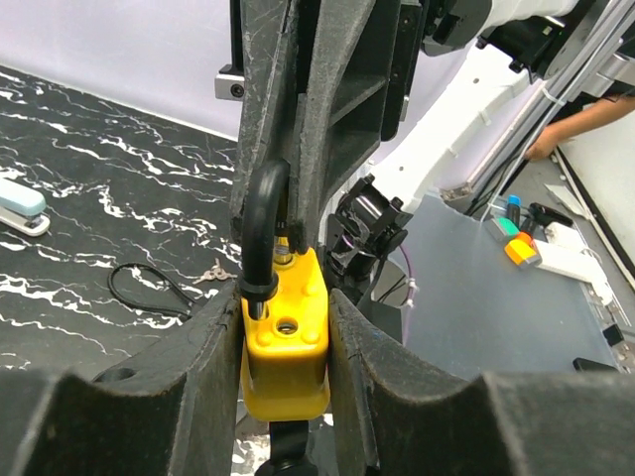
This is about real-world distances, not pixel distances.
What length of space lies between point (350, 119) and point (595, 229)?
3165 millimetres

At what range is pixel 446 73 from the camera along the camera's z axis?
0.720 m

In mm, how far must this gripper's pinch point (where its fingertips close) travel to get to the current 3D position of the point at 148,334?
364

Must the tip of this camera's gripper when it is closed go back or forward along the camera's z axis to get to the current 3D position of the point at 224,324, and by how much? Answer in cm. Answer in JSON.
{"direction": "back", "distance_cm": 4.5}

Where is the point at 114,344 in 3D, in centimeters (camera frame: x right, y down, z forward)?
(-21.3, 11.2, 43.5)

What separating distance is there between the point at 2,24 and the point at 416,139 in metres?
0.704

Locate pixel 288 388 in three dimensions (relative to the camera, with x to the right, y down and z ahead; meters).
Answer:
(-0.009, 0.044, 0.125)

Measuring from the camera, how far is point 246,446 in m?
0.414

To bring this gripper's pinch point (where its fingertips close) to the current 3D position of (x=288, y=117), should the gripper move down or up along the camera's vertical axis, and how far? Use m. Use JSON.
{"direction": "up", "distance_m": 0.053}

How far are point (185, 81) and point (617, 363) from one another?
0.846 meters

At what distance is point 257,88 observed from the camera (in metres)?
0.114

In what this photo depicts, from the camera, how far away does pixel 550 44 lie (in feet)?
1.413

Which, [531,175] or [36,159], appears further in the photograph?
[531,175]

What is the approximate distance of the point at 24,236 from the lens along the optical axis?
483 mm

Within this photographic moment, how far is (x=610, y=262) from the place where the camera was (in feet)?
8.389

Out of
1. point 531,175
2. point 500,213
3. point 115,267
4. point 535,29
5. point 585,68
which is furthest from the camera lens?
point 531,175

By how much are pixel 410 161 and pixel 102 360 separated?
0.399 m

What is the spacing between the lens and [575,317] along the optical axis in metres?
0.742

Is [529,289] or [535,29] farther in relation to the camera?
[529,289]

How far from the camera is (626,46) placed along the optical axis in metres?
0.661

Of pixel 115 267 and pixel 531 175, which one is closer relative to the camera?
pixel 115 267

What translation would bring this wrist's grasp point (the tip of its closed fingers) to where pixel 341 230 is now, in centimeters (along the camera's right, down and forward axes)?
(4.4, -2.9, 43.5)

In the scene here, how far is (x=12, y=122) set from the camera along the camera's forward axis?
1.977 feet

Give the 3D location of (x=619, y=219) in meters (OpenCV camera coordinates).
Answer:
(1.875, -0.113, 2.761)

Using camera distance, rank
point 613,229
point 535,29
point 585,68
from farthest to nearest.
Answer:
point 613,229 > point 585,68 > point 535,29

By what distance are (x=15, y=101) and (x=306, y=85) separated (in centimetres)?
71.2

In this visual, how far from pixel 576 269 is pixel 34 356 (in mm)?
867
